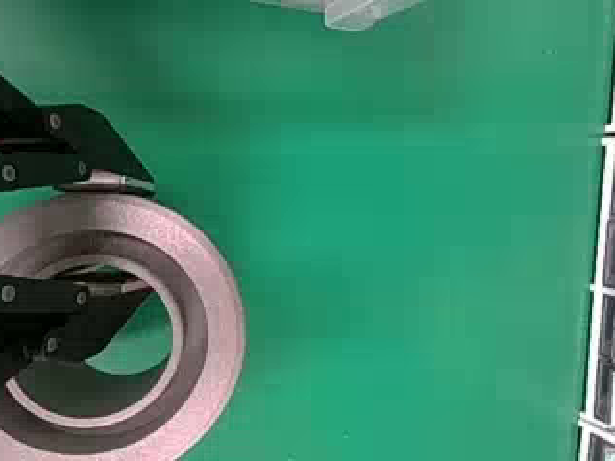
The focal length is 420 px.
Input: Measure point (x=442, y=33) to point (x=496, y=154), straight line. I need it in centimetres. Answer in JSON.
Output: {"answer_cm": 11.1}
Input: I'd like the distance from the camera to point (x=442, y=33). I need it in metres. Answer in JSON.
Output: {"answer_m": 0.300}
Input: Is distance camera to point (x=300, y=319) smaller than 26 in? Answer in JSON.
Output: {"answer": true}
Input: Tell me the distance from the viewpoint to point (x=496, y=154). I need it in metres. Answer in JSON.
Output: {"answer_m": 0.347}
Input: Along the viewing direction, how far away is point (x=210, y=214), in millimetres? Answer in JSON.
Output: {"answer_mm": 236}
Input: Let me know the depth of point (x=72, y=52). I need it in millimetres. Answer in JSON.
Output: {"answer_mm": 195}
